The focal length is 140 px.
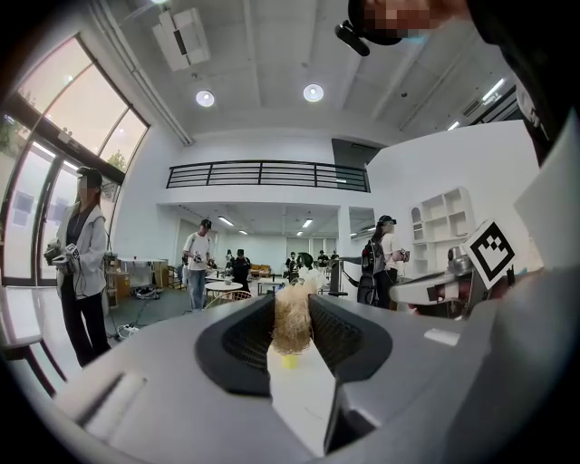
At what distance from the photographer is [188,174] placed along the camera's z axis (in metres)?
3.453

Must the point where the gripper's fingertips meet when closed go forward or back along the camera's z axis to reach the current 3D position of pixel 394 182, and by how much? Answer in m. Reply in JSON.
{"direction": "forward", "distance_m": 2.313}

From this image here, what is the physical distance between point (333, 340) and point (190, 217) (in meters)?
5.993

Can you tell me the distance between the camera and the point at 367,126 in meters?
3.674

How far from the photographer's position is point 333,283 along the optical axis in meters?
2.378

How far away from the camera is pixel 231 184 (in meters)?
3.317

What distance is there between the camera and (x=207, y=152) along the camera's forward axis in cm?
365.5

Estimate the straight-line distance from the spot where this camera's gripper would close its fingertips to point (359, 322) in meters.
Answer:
0.059

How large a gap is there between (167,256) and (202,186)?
8.384 ft

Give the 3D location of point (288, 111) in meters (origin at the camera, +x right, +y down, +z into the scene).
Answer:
(0.001, -3.820, 3.581)

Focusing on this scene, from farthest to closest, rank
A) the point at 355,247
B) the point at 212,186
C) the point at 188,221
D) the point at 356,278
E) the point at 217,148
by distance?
the point at 355,247
the point at 188,221
the point at 217,148
the point at 212,186
the point at 356,278

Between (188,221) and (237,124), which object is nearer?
(237,124)

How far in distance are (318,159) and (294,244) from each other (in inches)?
151.43

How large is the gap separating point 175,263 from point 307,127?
6.243 metres

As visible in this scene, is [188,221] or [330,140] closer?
[330,140]

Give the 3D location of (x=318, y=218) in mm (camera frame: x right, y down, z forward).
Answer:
(1046, -377, 4703)

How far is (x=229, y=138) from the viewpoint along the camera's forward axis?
3.776 meters

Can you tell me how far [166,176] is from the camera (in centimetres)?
328.0

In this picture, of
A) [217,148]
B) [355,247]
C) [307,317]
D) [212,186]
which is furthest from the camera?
[355,247]

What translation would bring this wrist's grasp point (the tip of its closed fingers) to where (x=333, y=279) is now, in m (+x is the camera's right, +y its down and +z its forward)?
(0.820, 0.881, 2.289)

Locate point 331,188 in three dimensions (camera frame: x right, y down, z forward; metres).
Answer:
(1.116, -1.092, 3.414)

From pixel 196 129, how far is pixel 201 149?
888mm

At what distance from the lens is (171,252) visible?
3.684m

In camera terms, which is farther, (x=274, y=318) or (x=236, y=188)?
(x=236, y=188)

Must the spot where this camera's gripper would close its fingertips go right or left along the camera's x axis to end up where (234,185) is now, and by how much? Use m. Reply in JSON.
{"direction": "left", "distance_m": 1.407}

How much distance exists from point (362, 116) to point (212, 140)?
527.2cm

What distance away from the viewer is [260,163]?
3589 mm
